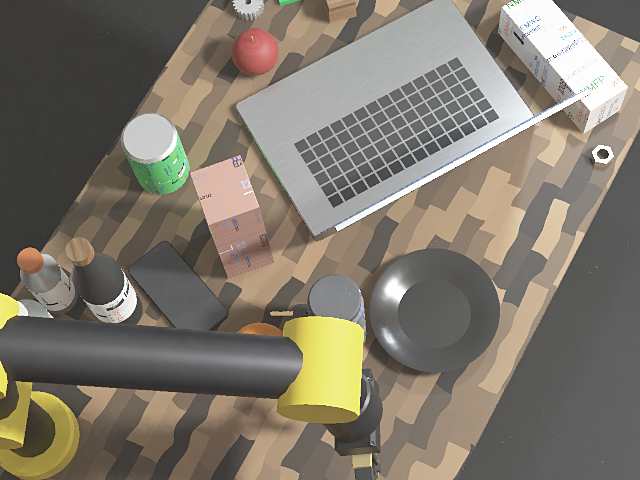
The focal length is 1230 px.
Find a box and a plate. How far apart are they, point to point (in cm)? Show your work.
Box: at (233, 216), depth ≈ 146.9 cm
Plate: at (434, 310), depth ≈ 160.8 cm
Offset across the image ≈ 28.0 cm
Depth offset = 160.8 - 146.9 = 13.9 cm
Distance = sqrt(offset across the image^2 + depth offset^2) = sqrt(28.0^2 + 13.9^2) = 31.3 cm
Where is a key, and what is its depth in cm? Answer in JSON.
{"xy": [294, 313], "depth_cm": 161.9}
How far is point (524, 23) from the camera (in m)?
1.681
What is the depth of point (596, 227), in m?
2.362
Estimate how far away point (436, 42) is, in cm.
174.3
